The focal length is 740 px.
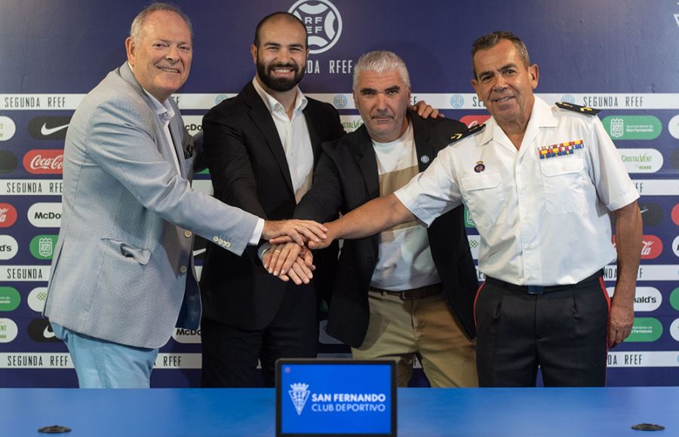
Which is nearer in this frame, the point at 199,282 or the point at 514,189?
the point at 514,189

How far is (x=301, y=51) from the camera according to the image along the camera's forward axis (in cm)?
306

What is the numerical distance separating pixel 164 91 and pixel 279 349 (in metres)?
1.16

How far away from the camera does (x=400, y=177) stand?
3.07 m

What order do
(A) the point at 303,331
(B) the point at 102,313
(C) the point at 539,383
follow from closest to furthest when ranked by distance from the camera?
(B) the point at 102,313, (A) the point at 303,331, (C) the point at 539,383

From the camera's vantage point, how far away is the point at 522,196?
2.62 meters

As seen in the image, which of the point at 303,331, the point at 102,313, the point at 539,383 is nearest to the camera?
the point at 102,313

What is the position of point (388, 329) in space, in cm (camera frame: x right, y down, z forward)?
(21, 46, 310)

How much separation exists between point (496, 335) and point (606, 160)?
2.36 ft

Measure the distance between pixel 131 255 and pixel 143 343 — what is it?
1.00ft

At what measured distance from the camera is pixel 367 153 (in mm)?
3033

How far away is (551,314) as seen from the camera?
8.38ft

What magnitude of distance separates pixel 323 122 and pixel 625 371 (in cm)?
190

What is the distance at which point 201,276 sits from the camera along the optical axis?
324 cm

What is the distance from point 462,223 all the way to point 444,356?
0.56m

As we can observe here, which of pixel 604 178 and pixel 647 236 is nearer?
pixel 604 178

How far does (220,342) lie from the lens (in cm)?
307

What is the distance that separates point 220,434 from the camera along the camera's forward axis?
63.4 inches

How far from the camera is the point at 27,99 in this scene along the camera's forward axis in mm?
3482

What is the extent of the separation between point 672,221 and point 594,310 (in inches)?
48.4

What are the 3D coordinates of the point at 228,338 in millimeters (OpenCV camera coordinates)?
(-454, 494, 3059)

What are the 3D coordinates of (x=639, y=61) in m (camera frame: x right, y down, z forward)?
(1.40, -0.74, 3.48)
